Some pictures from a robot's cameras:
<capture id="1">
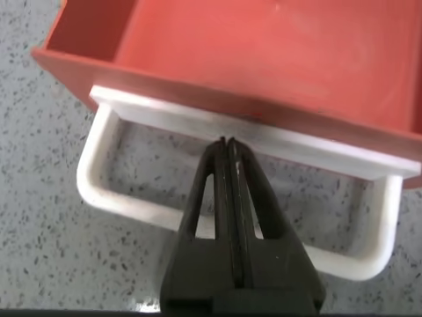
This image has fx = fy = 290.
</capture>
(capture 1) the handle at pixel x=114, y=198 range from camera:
132 mm.
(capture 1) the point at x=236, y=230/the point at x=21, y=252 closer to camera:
The point at x=236, y=230.
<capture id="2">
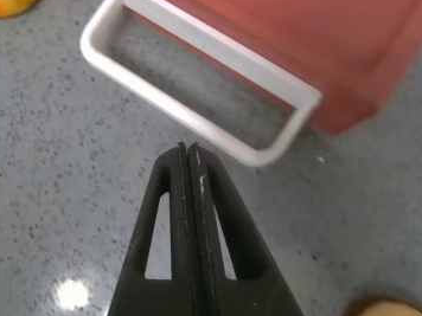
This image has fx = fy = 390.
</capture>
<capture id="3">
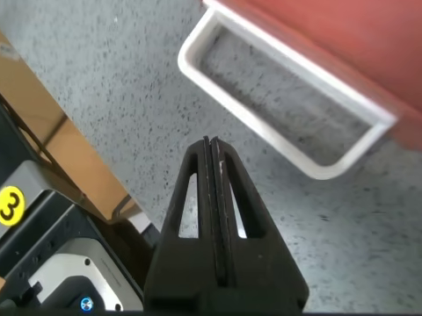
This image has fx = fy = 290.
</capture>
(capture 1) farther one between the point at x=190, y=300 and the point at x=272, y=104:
The point at x=272, y=104.
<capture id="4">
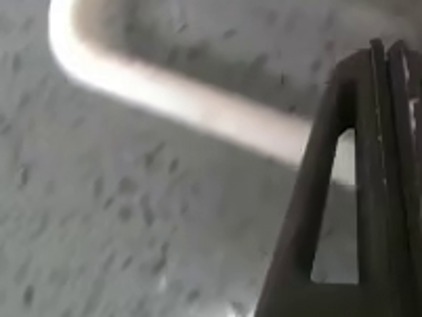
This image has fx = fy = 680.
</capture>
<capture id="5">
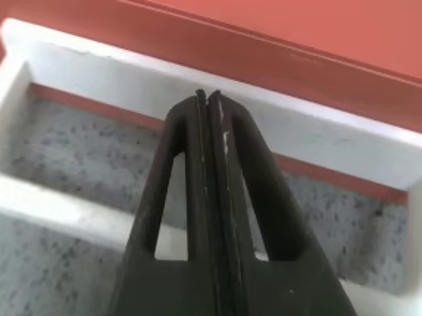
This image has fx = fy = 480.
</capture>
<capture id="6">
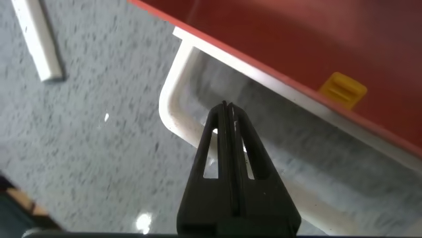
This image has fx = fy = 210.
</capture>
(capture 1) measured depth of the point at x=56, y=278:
152 mm.
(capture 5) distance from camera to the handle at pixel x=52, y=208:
135 mm.
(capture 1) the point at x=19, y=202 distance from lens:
164 mm.
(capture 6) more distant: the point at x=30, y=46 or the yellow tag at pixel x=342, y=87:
The point at x=30, y=46.
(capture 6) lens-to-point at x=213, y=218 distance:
93 mm.
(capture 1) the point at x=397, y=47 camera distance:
184 mm.
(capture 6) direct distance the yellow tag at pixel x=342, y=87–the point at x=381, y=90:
45 mm.
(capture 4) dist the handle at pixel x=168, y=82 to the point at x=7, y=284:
79 mm.
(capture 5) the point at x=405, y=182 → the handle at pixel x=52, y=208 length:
113 mm.
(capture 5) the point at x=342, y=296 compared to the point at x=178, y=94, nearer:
The point at x=342, y=296.
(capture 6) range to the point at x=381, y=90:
162 mm.
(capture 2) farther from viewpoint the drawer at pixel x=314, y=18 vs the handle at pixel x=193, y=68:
The handle.
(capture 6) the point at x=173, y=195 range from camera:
179 mm.
